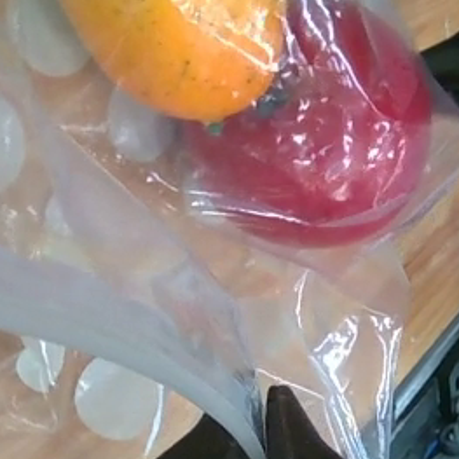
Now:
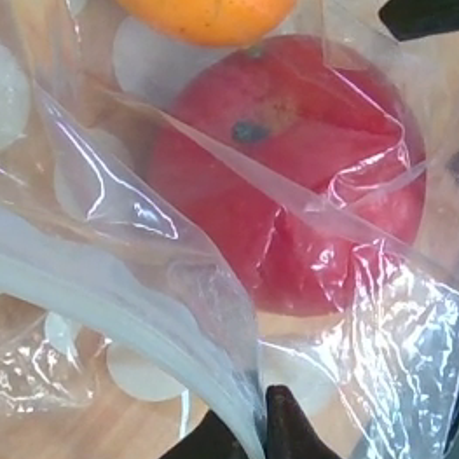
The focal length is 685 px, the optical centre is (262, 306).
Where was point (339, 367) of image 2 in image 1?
hidden
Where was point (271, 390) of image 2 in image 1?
on the gripper
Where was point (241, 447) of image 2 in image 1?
on the gripper
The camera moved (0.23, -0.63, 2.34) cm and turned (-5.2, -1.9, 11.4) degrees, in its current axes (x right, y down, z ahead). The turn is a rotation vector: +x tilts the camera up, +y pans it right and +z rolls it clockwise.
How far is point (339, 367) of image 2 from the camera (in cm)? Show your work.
Match in image 1: hidden, so can't triangulate
Depth: about 31.9 cm
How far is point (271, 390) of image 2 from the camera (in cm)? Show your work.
Match in image 1: it moves with the camera, so can't triangulate
Depth: about 13.5 cm
